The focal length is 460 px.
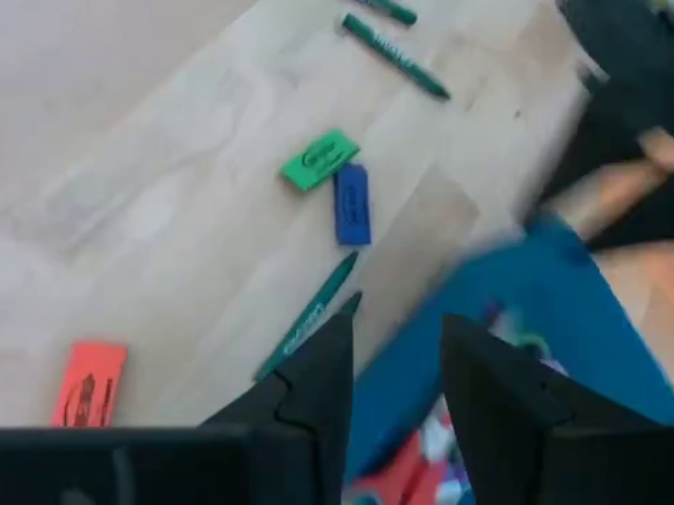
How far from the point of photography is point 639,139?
186 mm

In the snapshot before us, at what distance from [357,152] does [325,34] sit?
0.248 feet

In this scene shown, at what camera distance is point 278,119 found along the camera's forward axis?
9.89 inches

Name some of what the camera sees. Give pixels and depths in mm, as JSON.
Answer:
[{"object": "green eraser", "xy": [319, 159], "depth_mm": 254}, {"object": "orange-red eraser", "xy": [89, 382], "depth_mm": 187}, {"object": "blue eraser", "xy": [351, 204], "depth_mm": 259}]

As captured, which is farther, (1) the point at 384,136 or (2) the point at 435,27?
(2) the point at 435,27

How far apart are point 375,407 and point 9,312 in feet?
0.561

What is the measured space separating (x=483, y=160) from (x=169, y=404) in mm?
249

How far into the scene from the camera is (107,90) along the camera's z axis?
215 millimetres

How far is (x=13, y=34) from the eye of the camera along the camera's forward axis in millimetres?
202

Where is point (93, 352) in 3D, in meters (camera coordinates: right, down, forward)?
(-0.100, 0.041, 0.189)

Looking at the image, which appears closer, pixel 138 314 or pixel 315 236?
pixel 138 314

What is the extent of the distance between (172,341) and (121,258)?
43mm

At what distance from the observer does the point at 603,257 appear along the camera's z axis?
0.241m

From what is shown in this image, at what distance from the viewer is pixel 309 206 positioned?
25.1 cm

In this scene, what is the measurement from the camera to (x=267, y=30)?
258mm

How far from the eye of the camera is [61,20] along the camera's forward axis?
211 millimetres

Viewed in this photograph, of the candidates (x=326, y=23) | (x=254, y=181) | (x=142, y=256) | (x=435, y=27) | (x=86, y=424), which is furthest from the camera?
(x=435, y=27)

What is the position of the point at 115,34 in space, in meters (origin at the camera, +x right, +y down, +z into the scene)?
(-0.105, -0.104, 0.221)
